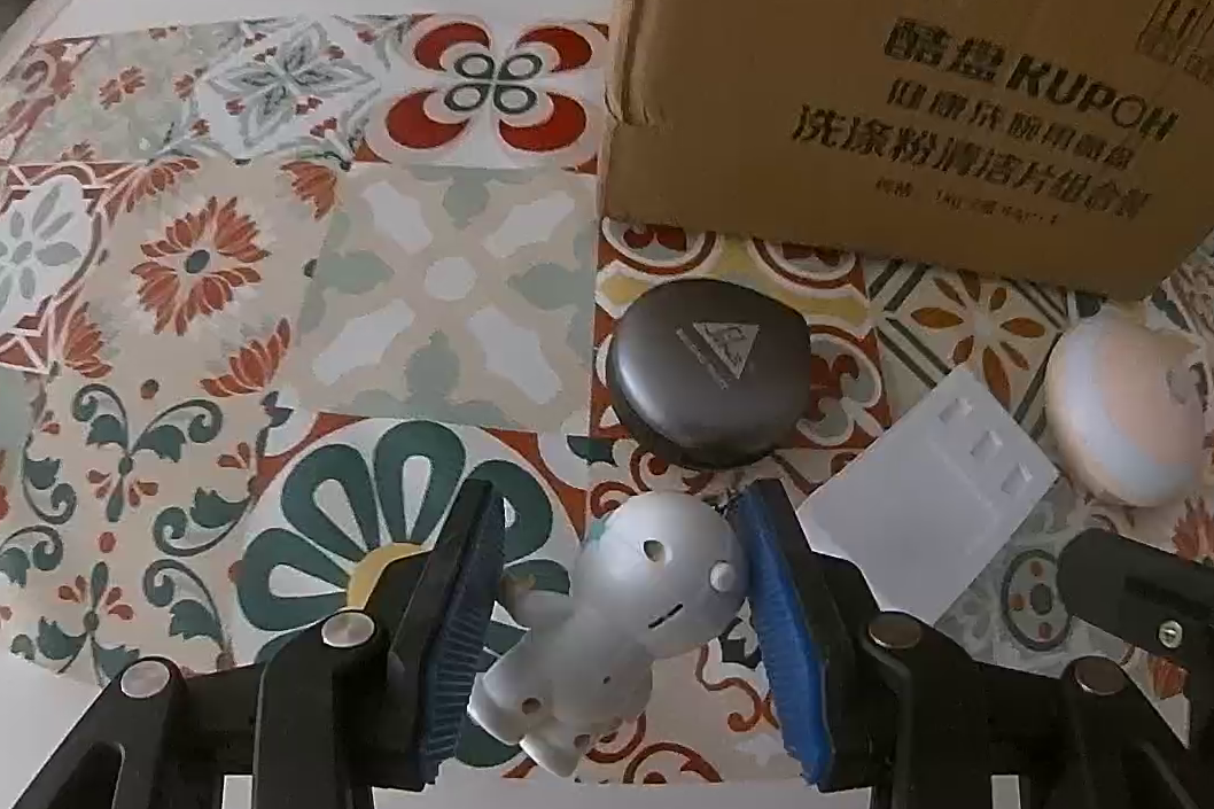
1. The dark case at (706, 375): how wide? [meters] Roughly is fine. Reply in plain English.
Measured across, the dark case at (706, 375) comes to 0.06 m.
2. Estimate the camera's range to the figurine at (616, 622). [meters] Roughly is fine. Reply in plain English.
The figurine at (616, 622) lies at roughly 0.10 m from the camera.
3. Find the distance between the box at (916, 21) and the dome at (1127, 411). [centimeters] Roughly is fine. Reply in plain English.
Between the box at (916, 21) and the dome at (1127, 411), the distance is 14 cm.
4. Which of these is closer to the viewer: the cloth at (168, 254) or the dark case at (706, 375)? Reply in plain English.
In the comparison between the cloth at (168, 254) and the dark case at (706, 375), the closer to the camera is the dark case.
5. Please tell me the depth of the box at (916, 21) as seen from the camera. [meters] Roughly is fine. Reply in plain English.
The box at (916, 21) sits 0.15 m from the camera.
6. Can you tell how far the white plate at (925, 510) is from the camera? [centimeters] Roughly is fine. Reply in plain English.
In camera coordinates, the white plate at (925, 510) has a depth of 17 cm.
